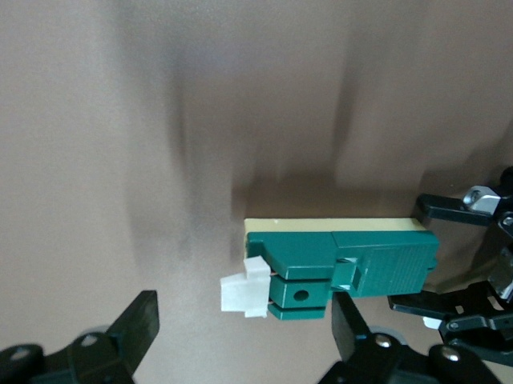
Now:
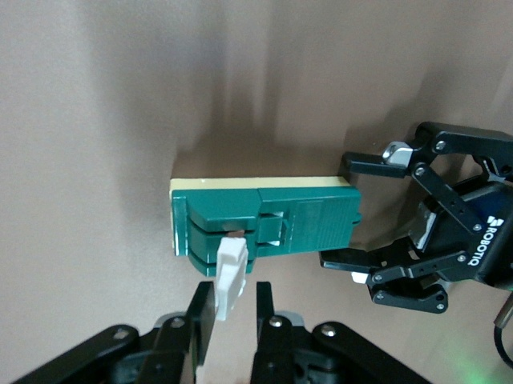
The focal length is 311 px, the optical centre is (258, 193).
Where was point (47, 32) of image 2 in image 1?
[146, 91]
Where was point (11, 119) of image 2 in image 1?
[109, 167]
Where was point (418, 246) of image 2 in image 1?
[502, 296]
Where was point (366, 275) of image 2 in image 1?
[440, 321]
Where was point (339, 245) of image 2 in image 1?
[411, 290]
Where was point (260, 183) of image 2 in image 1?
[332, 226]
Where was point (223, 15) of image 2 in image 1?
[306, 68]
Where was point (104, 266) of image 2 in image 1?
[176, 298]
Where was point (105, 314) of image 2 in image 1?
[173, 340]
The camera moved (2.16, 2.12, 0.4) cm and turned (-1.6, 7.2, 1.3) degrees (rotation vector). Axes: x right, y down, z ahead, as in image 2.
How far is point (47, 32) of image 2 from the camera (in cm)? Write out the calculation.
In image 1: (146, 91)
Lens distortion: small
Corrected for the turn = (146, 91) rotated by (1.6, -7.2, -1.3) degrees = (95, 78)
Parallax in x = 95 - 47 = 48 px
Pixels from centre = 95 - 258 = -163 px
Depth = (focal length * move right - pixels from centre * move ahead) / parallax = (311 * 2.16 - (-163) * 0.4) / 48 = (671.76 - (-65.2)) / 48 = 736.96 / 48 = 15.4 cm
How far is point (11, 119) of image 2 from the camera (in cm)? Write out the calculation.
In image 1: (109, 167)
Lens distortion: small
Corrected for the turn = (109, 167) rotated by (1.6, -7.2, -1.3) degrees = (56, 160)
Parallax in x = 56 - 11 = 45 px
Pixels from centre = 56 - 258 = -202 px
Depth = (focal length * move right - pixels from centre * move ahead) / parallax = (311 * 2.16 - (-202) * 0.4) / 45 = (671.76 - (-80.8)) / 45 = 752.56 / 45 = 16.7 cm
